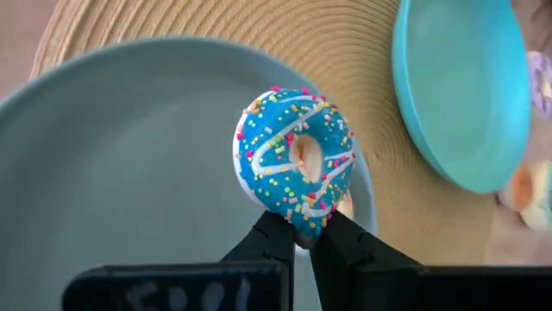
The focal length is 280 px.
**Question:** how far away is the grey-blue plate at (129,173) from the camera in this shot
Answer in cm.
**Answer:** 11.7

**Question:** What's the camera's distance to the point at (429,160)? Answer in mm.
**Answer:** 204

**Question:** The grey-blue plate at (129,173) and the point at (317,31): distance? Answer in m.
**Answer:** 0.140

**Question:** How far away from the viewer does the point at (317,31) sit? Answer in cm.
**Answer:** 18.1

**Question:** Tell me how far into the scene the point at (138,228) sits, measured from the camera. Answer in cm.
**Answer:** 11.7

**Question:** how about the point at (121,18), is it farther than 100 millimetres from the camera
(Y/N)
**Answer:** Y

